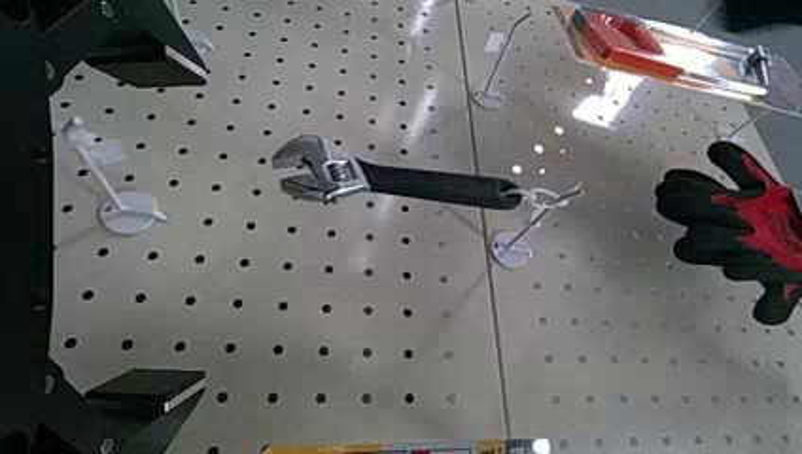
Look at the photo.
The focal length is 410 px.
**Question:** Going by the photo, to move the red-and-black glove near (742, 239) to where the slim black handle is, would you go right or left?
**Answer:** Left.

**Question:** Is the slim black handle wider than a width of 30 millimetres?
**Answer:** No.

